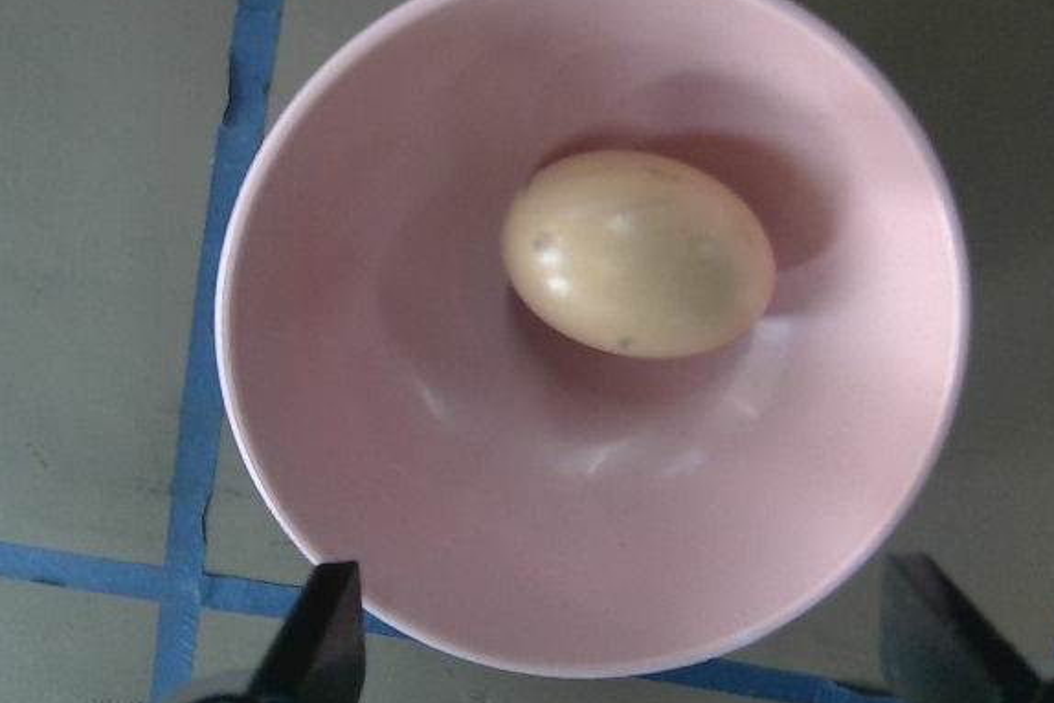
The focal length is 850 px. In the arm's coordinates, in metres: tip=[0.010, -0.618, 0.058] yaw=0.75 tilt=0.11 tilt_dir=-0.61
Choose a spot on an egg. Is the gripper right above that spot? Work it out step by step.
Egg: pixel (639, 252)
Spot straight below the gripper: (599, 494)
Gap right in the picture: about 0.006 m
Gap up in the picture: about 0.059 m
Picture right, in the arm's axes = (cos(yaw), sin(yaw)) = (cos(0.75), sin(0.75)) = (0.732, 0.682)
Picture up, in the arm's axes = (-sin(yaw), cos(yaw)) = (-0.682, 0.732)
Move = gap right * picture right + gap up * picture up = 0.006 * (0.732, 0.682) + 0.059 * (-0.682, 0.732) = (-0.036, 0.047) m
New position = tip + move = (0.010, -0.618) + (-0.036, 0.047) = (-0.026, -0.571) m
Length of the move = sqrt((-0.036)^2 + 0.047^2) = 0.059 m
Lined up (within 0.02 m)? 0.059 >= 0.02, so no
